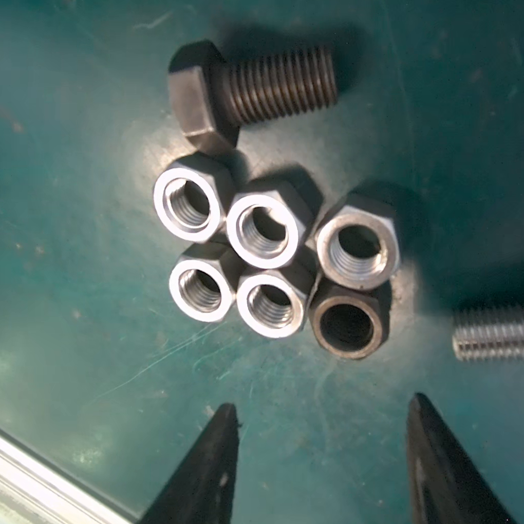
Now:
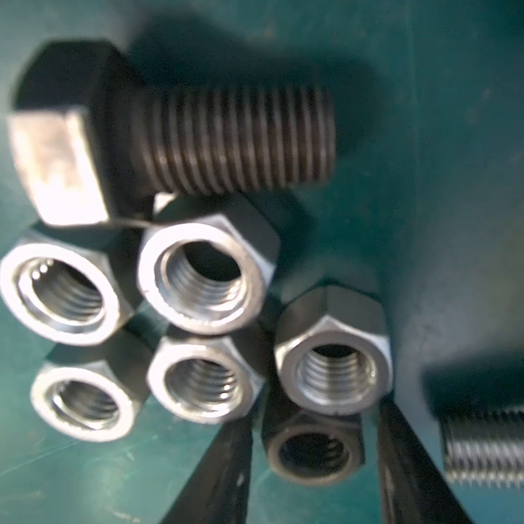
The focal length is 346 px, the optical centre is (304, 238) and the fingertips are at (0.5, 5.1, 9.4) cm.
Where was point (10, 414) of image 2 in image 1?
[147, 317]
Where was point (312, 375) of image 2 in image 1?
[344, 262]
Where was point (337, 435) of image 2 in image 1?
[362, 307]
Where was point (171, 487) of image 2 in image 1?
[253, 386]
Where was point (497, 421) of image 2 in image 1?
[498, 309]
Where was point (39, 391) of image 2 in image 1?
[175, 276]
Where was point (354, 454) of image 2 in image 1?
[378, 328]
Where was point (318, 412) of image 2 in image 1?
[348, 286]
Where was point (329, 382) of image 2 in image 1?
[357, 269]
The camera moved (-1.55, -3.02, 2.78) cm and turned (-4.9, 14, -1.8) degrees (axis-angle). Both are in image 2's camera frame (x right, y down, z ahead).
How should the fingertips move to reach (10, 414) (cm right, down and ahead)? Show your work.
Same point in image 1: (147, 317)
Lens distortion: small
With the camera's turn undone = (147, 317) rotated by (4.9, -14, 1.8) degrees = (31, 289)
Shift in y = 289 - 414 = -125 px
Pixels from centre = 289 - 238 = 51 px
Depth = (focal length · move down - pixels from centre · move ahead) / shift = (346 · (-3.02) - 51 · 2.78) / (-125) = (-1044.92 - 141.78) / (-125) = -1186.7 / (-125) = 9.5 cm
Right of the camera ≈ -8.1 cm
Down from the camera ≈ 4.5 cm
From the fingertips = (right, down, depth) - fingertips = (-8.1, 4.5, 9.5) - (0.5, 5.1, 9.4) = (-8.6, -0.6, 0.1) cm
Would the fingertips close on that exact spot? no
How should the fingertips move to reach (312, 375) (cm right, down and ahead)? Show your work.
Same point in image 1: (344, 262)
Lens distortion: small
With the camera's turn undone = (344, 262) rotated by (4.9, -14, 1.8) degrees = (259, 232)
Shift in y = 232 - 375 = -143 px
Pixels from centre = 232 - 238 = -6 px
Depth = (focal length · move down - pixels from centre · move ahead) / shift = (346 · (-3.02) - (-6) · 2.78) / (-143) = (-1044.92 - (-16.68)) / (-143) = -1028.24 / (-143) = 7.2 cm
Right of the camera ≈ 0.2 cm
Down from the camera ≈ 2.6 cm
From the fingertips = (right, down, depth) - fingertips = (0.2, 2.6, 7.2) - (0.5, 5.1, 9.4) = (-0.3, -2.5, -2.2) cm
Would the fingertips close on that exact spot? no
